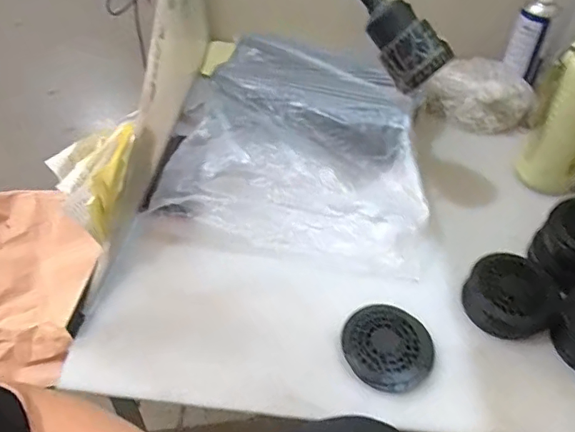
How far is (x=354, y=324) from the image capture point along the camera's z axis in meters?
0.585

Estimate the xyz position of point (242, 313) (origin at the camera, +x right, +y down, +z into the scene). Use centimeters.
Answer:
(-5.3, 11.6, 59.5)

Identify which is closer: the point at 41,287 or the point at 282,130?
the point at 282,130

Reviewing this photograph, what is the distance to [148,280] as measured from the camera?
61.5 cm

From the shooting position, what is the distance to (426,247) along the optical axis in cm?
65.8

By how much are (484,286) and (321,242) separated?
204mm

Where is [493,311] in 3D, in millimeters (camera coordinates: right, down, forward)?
(238, 110, 567)

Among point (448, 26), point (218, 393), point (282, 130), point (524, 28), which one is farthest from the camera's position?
point (448, 26)

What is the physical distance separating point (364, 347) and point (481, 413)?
0.458 ft

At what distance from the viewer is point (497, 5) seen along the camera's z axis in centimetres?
87.0

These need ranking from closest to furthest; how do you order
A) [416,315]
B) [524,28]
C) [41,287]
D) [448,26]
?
[416,315] < [524,28] < [448,26] < [41,287]

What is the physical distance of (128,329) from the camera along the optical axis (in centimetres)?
57.8

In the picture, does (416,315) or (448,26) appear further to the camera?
(448,26)

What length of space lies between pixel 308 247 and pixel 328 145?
0.164 m

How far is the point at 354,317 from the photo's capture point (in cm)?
59.2

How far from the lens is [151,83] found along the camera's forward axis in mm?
661

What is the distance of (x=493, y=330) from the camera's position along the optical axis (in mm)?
570

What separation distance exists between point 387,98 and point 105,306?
477 mm

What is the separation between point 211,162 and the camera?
65.7 cm

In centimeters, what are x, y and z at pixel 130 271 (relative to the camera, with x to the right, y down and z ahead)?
(-19.4, 6.8, 62.0)

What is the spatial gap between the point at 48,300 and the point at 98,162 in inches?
22.97

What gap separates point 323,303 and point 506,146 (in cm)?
43.5

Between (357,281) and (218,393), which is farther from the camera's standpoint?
(357,281)
